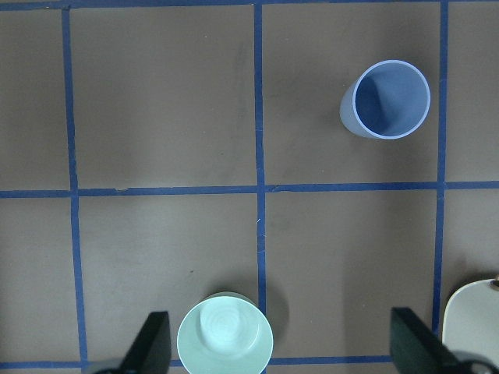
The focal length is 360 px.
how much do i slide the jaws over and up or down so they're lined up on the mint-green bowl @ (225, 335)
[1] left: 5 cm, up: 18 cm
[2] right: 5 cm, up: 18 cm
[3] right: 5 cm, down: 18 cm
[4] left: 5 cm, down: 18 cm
[4] left: 5 cm, down: 18 cm
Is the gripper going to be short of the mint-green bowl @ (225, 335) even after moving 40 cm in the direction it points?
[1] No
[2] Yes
[1] No
